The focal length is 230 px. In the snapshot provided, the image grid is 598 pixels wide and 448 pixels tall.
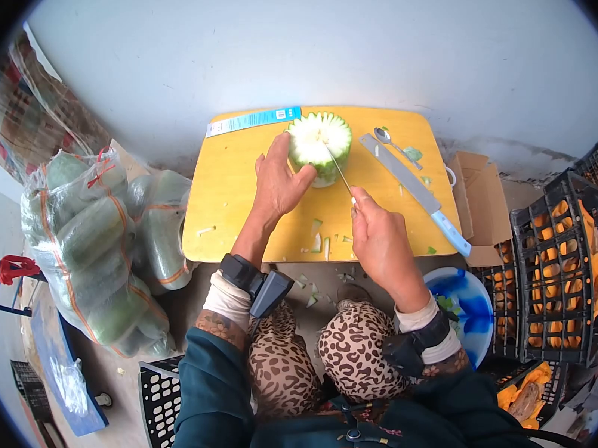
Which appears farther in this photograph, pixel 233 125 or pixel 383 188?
pixel 233 125

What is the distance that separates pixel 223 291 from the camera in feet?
0.893

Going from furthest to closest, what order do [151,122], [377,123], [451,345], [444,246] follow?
[151,122] > [377,123] > [444,246] > [451,345]

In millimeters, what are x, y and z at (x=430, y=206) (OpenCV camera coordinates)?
(270, -38, 419)

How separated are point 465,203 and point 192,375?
0.671 m

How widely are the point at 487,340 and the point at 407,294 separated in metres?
0.592

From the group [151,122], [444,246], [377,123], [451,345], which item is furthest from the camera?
[151,122]

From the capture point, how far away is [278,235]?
1.406 feet

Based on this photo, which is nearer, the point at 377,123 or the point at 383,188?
the point at 383,188

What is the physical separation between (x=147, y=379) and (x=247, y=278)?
488mm

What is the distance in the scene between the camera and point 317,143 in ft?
1.143

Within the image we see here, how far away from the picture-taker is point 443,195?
436 mm

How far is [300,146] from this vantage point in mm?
351

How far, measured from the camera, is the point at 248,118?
0.533 metres

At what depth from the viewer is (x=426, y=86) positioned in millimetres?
469

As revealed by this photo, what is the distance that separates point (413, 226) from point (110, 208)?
63.5 cm

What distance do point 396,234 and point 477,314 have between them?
2.041 feet

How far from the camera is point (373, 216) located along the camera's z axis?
248 mm

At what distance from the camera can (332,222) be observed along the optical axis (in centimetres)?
43.1

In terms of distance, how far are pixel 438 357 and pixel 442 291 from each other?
0.528 metres

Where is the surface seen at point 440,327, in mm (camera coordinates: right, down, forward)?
(167, 122, 214)

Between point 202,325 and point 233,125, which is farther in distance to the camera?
point 233,125

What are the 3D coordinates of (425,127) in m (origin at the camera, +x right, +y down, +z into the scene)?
(0.326, -0.253, 0.493)
